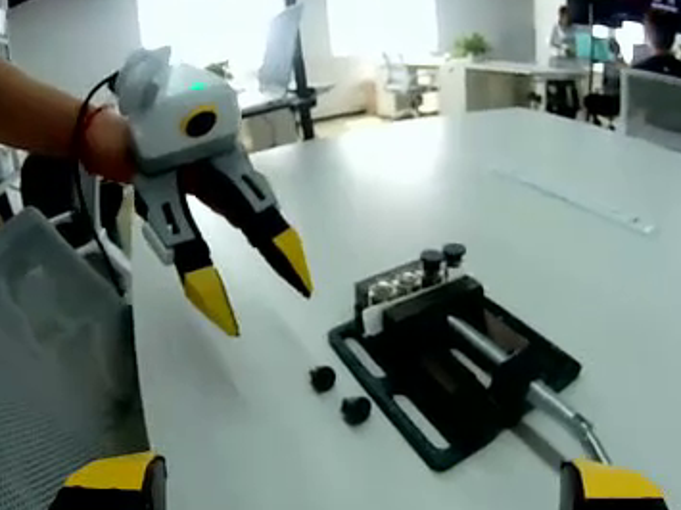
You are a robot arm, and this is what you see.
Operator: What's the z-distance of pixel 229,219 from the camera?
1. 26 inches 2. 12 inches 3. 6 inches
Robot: 2
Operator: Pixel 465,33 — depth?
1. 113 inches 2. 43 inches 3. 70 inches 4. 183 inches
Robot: 4
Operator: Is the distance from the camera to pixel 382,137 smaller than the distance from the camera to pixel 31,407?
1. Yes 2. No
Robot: 2
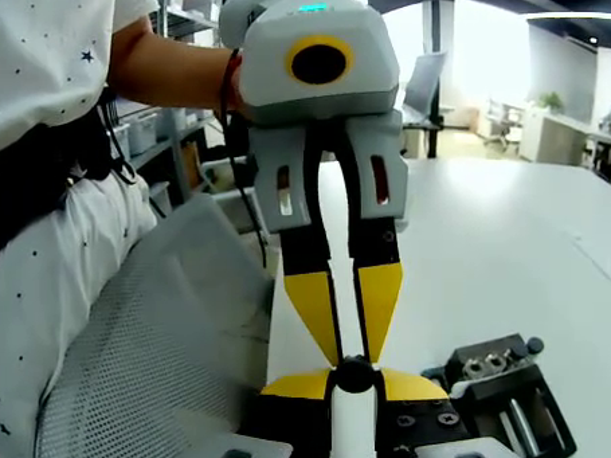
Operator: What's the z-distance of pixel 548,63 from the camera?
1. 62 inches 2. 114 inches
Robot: 2
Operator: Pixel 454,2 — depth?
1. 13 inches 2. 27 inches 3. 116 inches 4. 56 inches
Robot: 3
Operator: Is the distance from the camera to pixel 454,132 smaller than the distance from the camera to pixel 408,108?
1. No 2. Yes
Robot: 1
